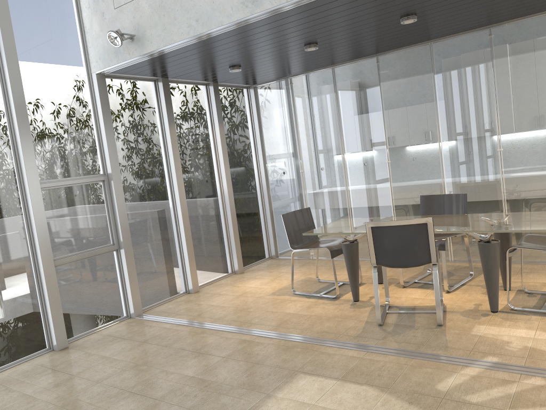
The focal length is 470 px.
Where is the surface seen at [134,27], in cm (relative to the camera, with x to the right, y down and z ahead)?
(-134, -171, 456)

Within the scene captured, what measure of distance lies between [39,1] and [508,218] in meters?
4.96

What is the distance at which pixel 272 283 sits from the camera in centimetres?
598

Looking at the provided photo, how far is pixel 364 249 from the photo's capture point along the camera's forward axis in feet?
21.6

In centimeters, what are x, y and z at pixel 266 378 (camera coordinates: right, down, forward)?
(-4, 124, 340)

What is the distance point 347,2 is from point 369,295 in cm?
288

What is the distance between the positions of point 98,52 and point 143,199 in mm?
1681

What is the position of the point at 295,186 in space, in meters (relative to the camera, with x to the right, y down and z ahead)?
(0.34, -0.27, 7.04)

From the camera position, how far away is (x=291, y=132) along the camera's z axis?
22.7 feet

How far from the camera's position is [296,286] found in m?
5.68

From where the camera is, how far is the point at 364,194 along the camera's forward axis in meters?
6.44

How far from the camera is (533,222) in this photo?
13.1ft

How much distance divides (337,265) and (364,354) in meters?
2.92

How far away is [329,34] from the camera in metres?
4.68

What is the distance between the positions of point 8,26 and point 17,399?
10.5 feet

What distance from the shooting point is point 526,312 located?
157 inches

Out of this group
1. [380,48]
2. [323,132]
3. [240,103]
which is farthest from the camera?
[240,103]

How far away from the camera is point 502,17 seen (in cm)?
492

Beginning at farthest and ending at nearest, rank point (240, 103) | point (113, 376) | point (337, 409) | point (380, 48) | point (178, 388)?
point (240, 103) → point (380, 48) → point (113, 376) → point (178, 388) → point (337, 409)

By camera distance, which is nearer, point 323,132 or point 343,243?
point 343,243

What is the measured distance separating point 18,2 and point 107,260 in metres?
2.68

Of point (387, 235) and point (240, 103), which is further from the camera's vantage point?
point (240, 103)

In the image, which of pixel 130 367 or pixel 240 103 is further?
pixel 240 103
